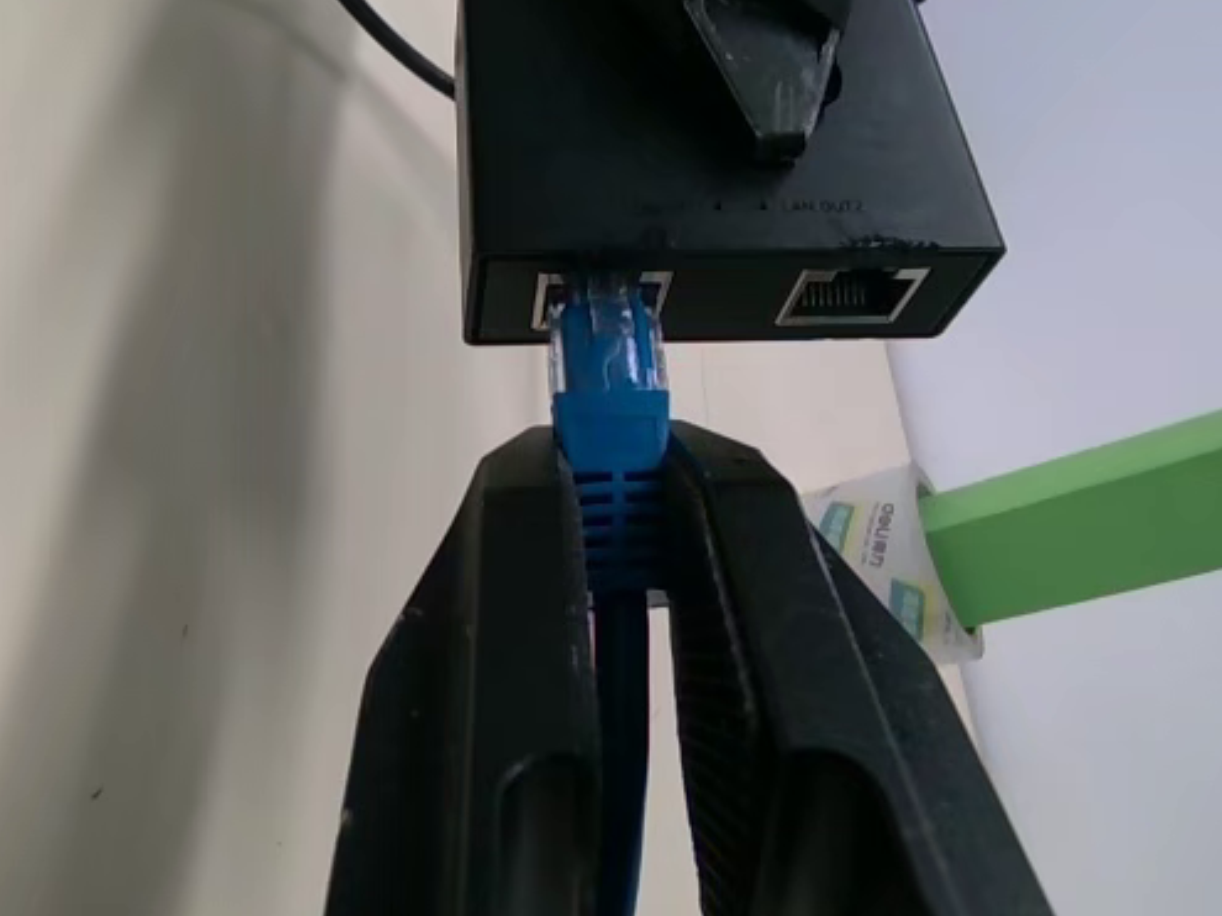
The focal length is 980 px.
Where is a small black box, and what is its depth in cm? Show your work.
Location: (603, 164)
Opposite edges: (463, 149), (967, 144)
Apparent size = √((967 − 463)² + (149 − 144)²) = 504 px
Actual size ≈ 5.3 cm
Depth = focal length × actual size ÷ apparent size = 980 × 5.3 ÷ 504 = 10.3 cm
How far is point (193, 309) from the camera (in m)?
0.184
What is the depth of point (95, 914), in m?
0.129
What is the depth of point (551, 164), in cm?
10.0
